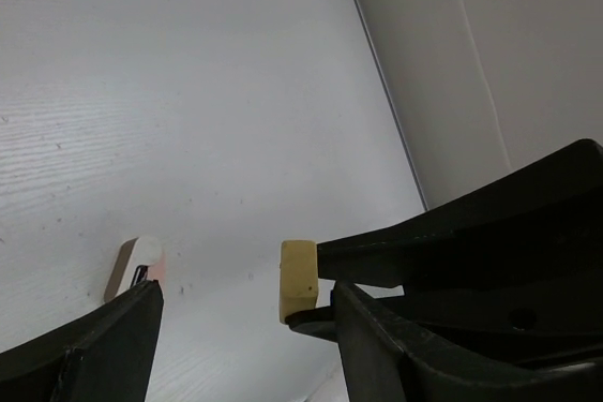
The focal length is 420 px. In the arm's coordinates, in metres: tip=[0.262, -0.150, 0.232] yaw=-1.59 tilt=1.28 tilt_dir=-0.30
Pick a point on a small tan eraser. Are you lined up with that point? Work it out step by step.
Small tan eraser: pixel (299, 253)
Where the gripper would land if lowered vertically: (50, 327)
Offset right in the picture ~ 0.015 m
Offset up in the picture ~ 0.013 m
Picture right, in the arm's axes = (cos(yaw), sin(yaw)) = (cos(-1.59), sin(-1.59)) = (-0.019, -1.000)
Picture up, in the arm's axes = (-sin(yaw), cos(yaw)) = (1.000, -0.019)
Move = offset right * picture right + offset up * picture up = 0.015 * (-0.019, -1.000) + 0.013 * (1.000, -0.019) = (0.013, -0.015) m
New position = tip + move = (0.262, -0.150) + (0.013, -0.015) = (0.275, -0.165) m
Distance to move = sqrt(0.013**2 + (-0.015)**2) = 0.01985 m
Lined up (within 0.02 m)? 0.01985 < 0.02, so yes
